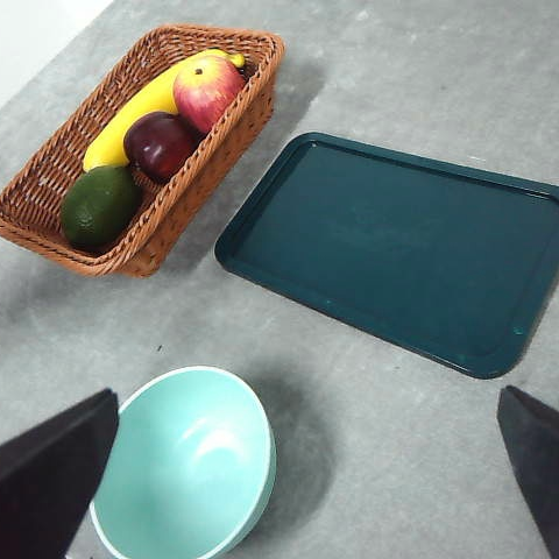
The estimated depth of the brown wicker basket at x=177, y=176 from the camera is 0.445 m.
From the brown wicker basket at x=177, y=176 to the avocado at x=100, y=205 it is 0.081 m.
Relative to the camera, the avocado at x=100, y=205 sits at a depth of 0.470 m.
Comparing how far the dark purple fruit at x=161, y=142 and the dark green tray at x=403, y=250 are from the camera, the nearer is the dark green tray.
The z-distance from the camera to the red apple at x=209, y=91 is 0.487 m.
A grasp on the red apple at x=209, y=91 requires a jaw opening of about 0.058 m.
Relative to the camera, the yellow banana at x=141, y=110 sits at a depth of 0.541 m.
